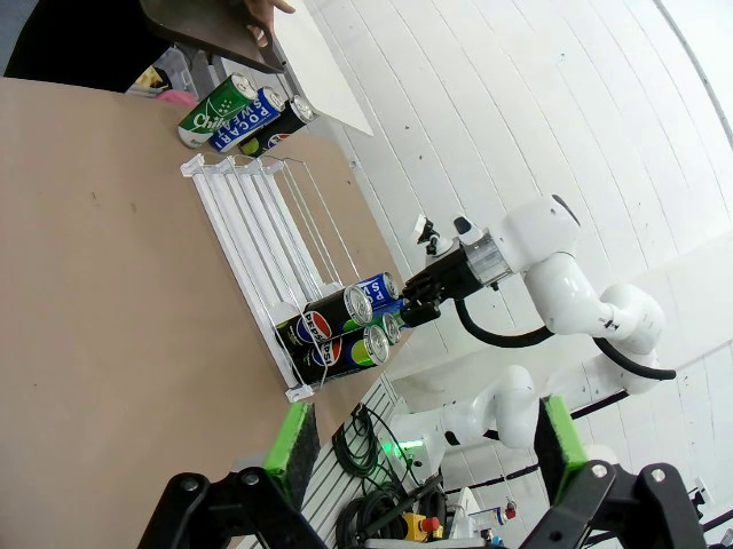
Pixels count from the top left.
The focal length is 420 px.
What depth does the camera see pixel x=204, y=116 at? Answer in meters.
0.54
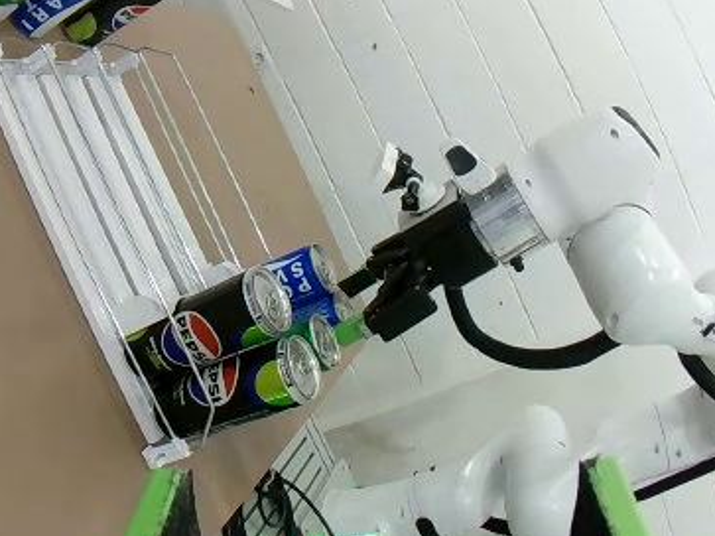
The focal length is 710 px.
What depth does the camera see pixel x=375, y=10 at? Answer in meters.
2.04
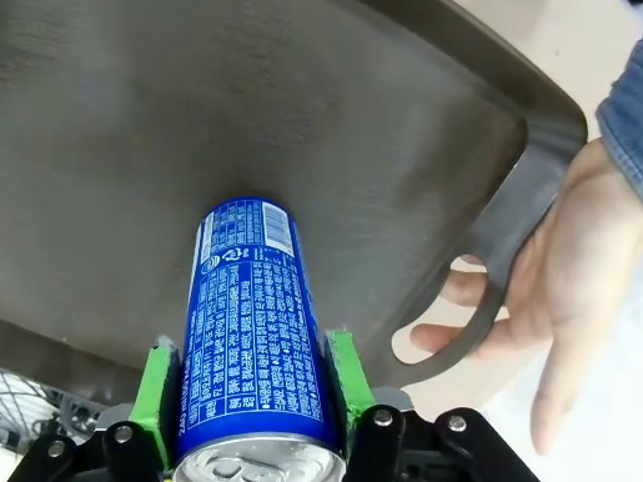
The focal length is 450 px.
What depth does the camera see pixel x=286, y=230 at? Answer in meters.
0.19
